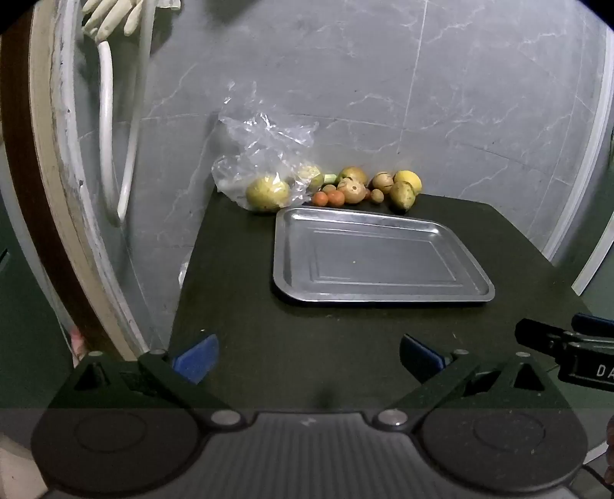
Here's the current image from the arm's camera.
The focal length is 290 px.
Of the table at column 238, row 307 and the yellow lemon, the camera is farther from the yellow lemon.
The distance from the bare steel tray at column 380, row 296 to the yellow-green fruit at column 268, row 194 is twenty-three centimetres.
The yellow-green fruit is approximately seven centimetres in width.
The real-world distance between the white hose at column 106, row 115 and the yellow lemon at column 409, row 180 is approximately fifty-six centimetres.
